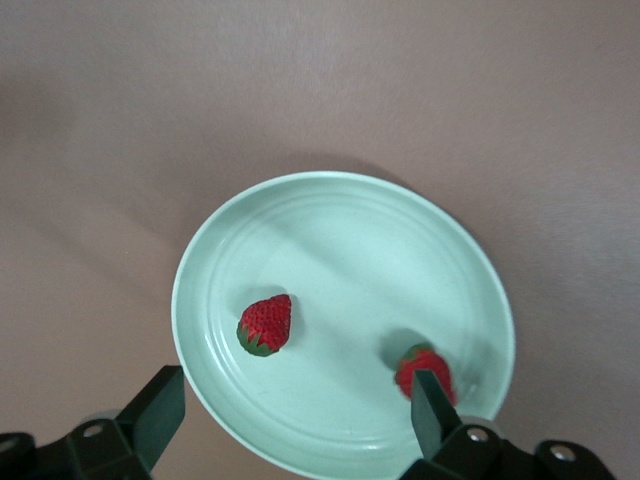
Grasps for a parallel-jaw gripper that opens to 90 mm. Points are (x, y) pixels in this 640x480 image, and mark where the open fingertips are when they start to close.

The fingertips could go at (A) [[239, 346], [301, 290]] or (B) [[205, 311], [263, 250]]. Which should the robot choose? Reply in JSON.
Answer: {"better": "A", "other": "misses"}

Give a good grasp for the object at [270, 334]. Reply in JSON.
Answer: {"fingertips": [[235, 294], [302, 349]]}

